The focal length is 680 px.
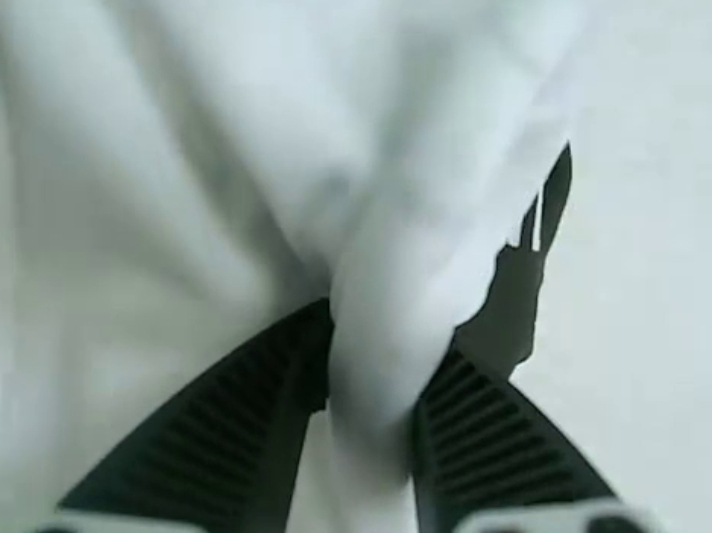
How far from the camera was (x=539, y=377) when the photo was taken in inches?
9.02

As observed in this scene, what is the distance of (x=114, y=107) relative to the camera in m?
0.156

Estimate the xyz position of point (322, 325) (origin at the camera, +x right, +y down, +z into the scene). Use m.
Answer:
(-0.006, 0.011, 0.131)

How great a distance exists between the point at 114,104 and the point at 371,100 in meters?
0.058

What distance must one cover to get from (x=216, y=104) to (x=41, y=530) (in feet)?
0.325

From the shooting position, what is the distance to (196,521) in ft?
0.277

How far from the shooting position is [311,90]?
0.505 ft

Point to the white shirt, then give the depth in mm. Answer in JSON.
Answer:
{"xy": [196, 93], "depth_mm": 154}

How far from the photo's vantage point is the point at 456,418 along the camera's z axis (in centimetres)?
10.3

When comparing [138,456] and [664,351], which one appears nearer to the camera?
[138,456]

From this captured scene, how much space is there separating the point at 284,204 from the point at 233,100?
26 millimetres

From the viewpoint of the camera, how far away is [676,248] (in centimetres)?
22.8

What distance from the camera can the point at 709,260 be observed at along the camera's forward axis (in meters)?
0.231

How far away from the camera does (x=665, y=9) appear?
8.17 inches

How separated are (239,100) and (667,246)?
0.155m

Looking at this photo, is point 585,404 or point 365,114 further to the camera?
point 585,404

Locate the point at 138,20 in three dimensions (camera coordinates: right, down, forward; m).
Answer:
(-0.048, -0.054, 0.152)

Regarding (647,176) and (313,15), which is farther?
(647,176)
